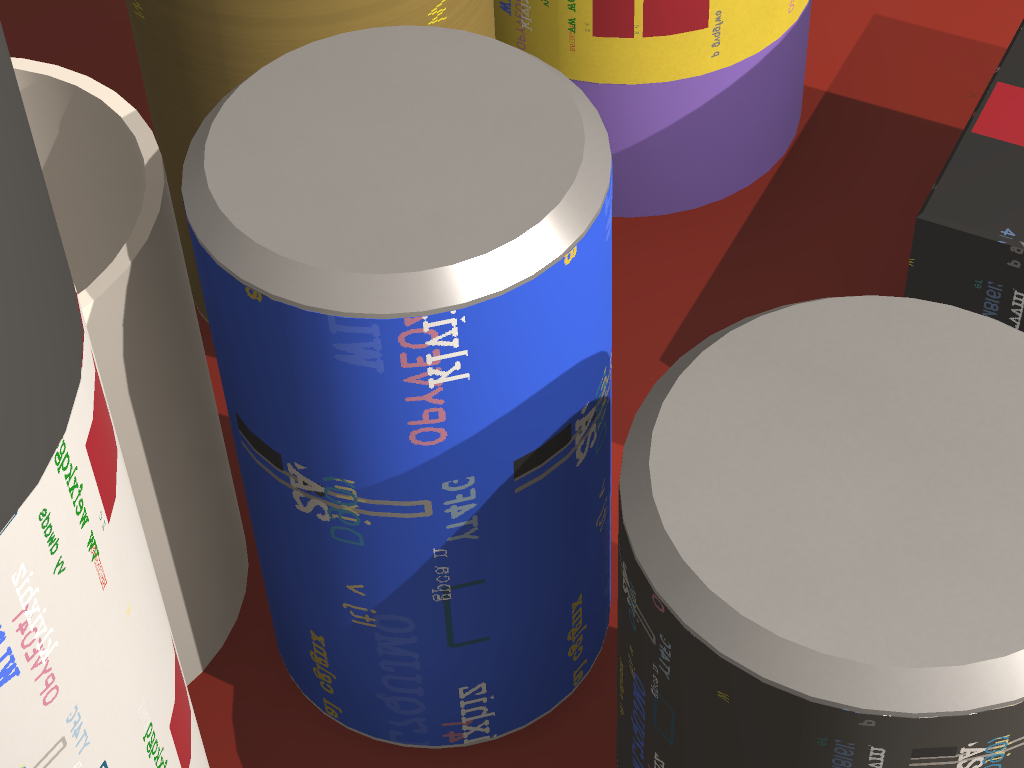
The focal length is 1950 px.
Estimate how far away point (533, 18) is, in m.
0.428
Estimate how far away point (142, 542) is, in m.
0.252
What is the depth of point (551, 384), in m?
0.301
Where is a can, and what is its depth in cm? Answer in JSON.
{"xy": [417, 371], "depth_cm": 28.6}
